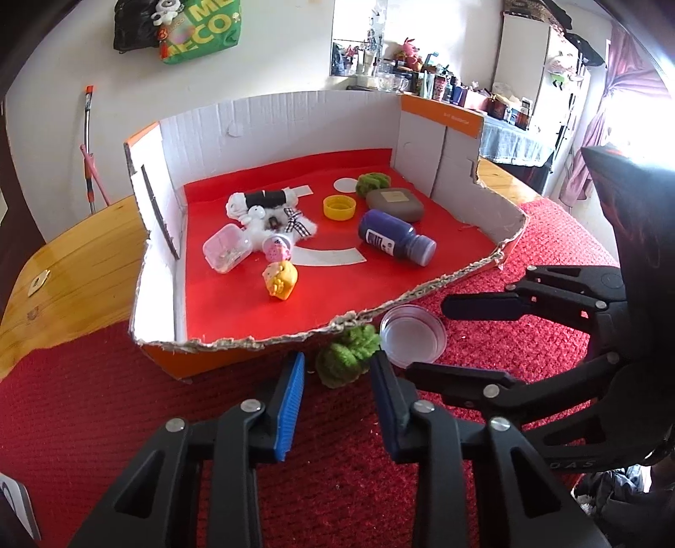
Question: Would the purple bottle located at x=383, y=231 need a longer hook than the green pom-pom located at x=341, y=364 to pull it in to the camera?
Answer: yes

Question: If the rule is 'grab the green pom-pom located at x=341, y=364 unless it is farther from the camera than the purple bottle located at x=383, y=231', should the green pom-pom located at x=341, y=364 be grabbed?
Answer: yes

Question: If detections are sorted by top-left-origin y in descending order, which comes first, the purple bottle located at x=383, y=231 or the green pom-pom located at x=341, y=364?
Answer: the green pom-pom

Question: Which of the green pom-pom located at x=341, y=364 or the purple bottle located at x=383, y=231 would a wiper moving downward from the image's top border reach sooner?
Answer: the purple bottle

